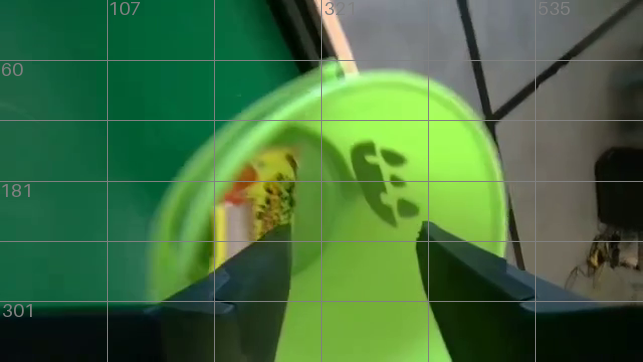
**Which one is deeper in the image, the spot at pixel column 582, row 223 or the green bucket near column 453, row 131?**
The spot at pixel column 582, row 223

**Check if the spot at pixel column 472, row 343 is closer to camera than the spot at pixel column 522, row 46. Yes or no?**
Yes

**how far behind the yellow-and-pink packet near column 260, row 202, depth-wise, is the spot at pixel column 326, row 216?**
59 mm

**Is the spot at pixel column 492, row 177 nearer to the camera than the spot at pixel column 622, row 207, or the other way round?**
The spot at pixel column 492, row 177

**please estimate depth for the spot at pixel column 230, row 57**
186 mm

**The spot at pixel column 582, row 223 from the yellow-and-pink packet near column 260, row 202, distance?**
3265 mm

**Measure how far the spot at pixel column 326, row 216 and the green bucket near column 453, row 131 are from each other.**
120 mm

